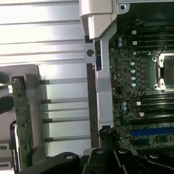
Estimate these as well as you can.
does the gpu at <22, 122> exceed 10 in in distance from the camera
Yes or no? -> Yes
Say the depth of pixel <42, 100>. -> The camera is 0.386 m from pixel <42, 100>.
